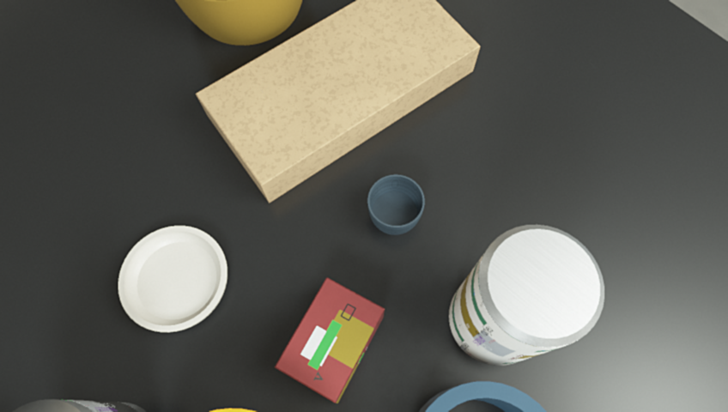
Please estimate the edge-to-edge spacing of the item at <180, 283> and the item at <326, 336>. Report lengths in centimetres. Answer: 6.5
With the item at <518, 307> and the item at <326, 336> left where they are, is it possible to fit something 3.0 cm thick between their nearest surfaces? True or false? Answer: true
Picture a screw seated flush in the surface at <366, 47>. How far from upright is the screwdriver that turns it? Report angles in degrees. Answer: 0
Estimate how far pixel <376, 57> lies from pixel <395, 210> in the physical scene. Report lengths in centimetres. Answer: 12.6
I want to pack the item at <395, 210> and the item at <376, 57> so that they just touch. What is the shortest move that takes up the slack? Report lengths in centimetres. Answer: 4.5
